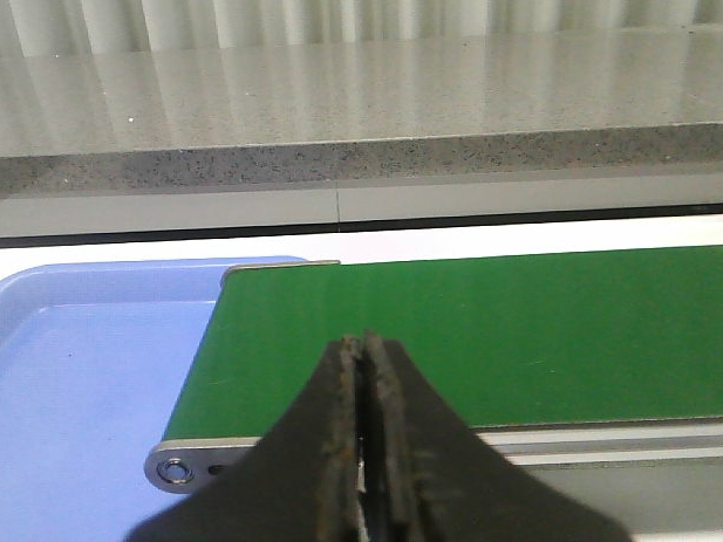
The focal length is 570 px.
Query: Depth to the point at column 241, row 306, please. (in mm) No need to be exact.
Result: 345
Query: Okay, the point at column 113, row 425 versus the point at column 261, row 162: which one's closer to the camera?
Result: point at column 113, row 425
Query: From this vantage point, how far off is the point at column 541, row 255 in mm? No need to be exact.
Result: 375
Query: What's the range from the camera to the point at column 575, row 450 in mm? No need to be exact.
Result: 256
